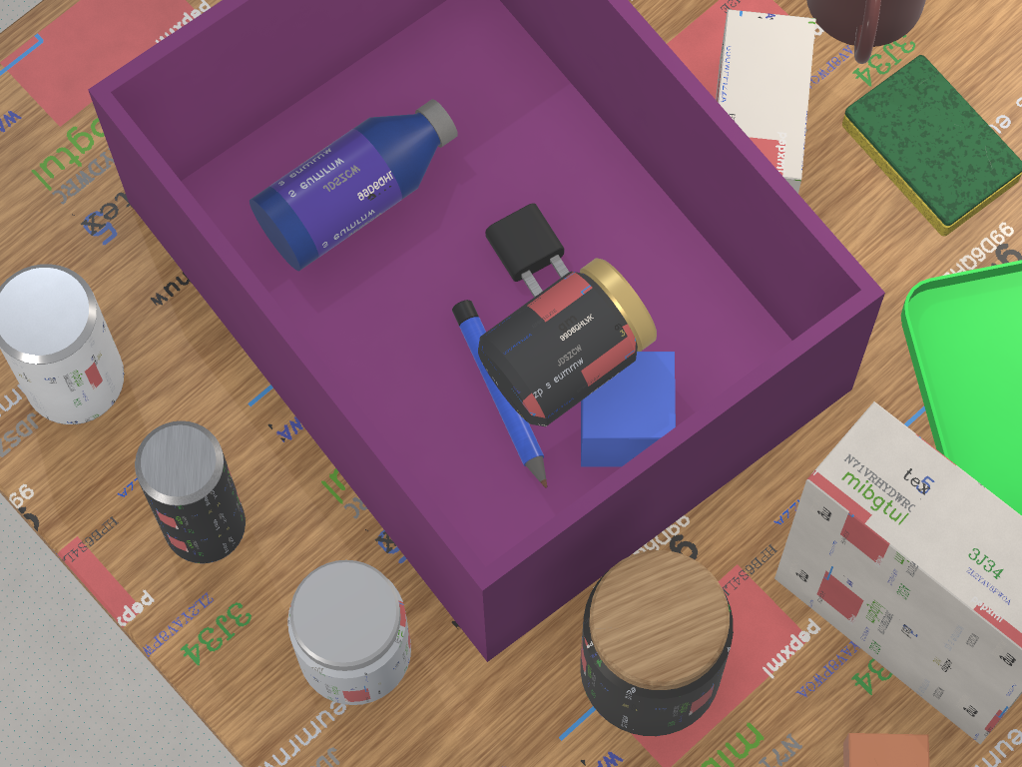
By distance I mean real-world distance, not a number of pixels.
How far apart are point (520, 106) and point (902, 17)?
0.265 m

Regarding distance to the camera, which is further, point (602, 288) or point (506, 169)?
point (506, 169)

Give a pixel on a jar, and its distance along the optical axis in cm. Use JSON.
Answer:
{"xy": [655, 642], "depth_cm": 150.5}

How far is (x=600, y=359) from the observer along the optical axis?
1.578 m

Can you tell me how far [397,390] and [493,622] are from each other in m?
0.205

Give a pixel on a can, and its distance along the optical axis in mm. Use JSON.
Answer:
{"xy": [191, 491], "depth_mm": 1533}

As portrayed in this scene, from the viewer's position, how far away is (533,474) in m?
1.673

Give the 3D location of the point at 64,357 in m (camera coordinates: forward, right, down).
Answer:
(1.580, -0.273, -0.016)

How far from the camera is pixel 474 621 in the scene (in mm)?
1574

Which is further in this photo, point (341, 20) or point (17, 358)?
point (341, 20)

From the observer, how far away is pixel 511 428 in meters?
1.671

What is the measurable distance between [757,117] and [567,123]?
145mm

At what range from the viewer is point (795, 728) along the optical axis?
1.618 meters

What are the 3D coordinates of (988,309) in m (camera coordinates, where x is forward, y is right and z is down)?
(1.710, 0.316, -0.049)

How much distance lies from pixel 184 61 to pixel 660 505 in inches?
15.96

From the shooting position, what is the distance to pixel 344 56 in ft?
5.764

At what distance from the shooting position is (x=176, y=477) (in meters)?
1.536

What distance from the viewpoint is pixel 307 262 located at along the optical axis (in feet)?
5.562

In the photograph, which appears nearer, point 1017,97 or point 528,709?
point 528,709
